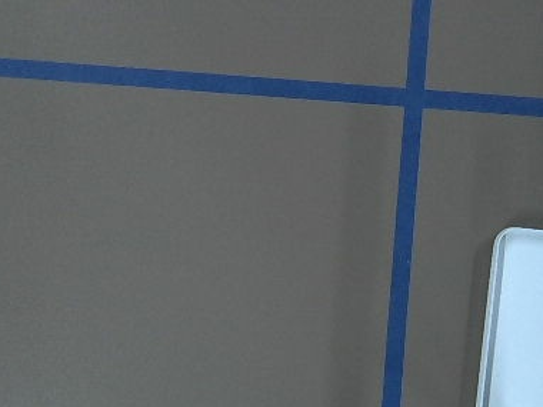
Tell me the distance from the viewpoint to pixel x=147, y=79.
around 36.3 cm

Tell me the distance from the viewpoint to pixel x=329, y=359.
around 35.9 cm

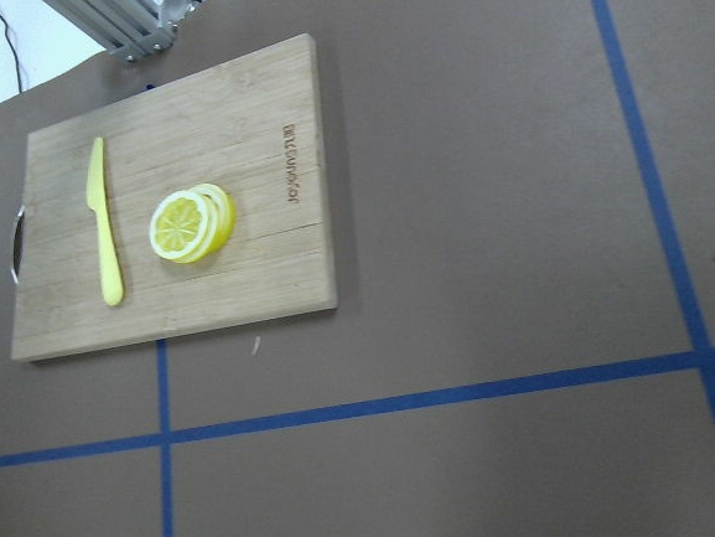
Tell me the distance from the viewpoint to pixel x=378, y=46.
around 47.5 cm

Tell me the distance from the viewpoint to pixel x=418, y=390.
around 39.4 cm

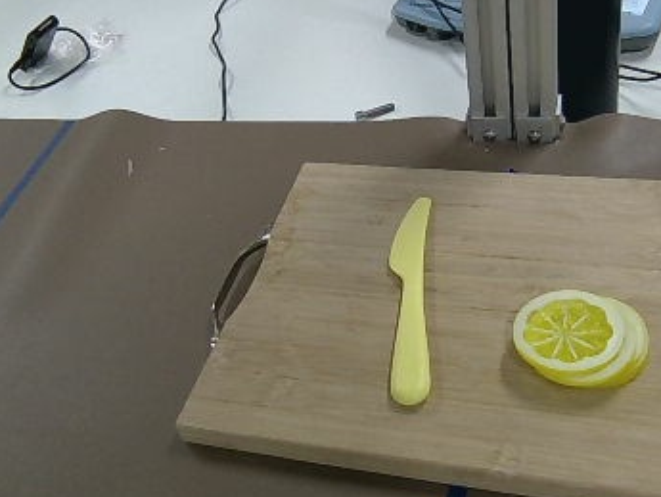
Tell me the distance from the viewpoint to pixel x=77, y=48.
around 112.9 cm

Tell me the distance from the viewpoint to pixel x=85, y=248.
around 65.7 cm

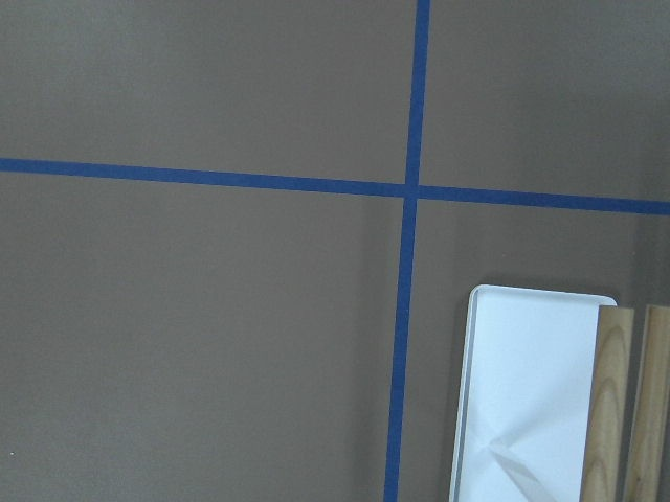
Tell me the distance from the viewpoint to pixel x=151, y=261.
around 36.5 cm

Tell me the distance from the viewpoint to pixel x=298, y=332.
around 36.3 cm

